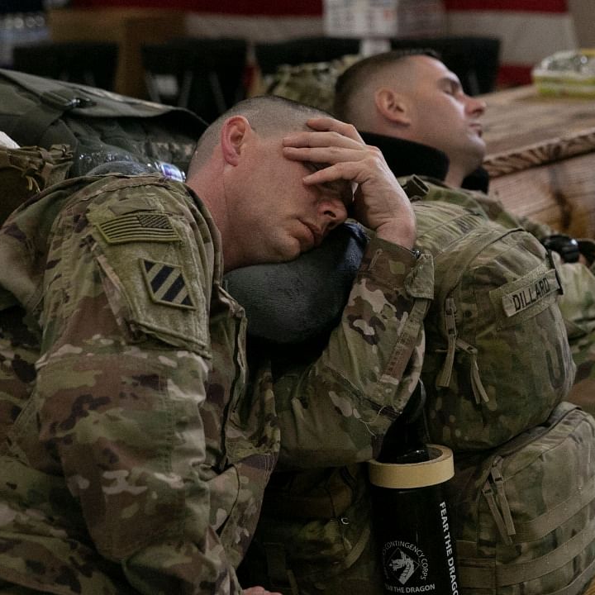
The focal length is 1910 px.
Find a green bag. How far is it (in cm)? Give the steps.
Location: (488, 324)
Opposite edges: (463, 192), (505, 440)
Size in the image = √((505 - 463)² + (440 - 192)²) = 252 px
Physical size ≈ 35.3 cm
Distance = focal length · physical size / size in the image = 1910 · 35.3 / 252 = 267.6 cm
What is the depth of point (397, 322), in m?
2.552
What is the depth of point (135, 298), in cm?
227.5
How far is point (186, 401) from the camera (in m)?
2.279
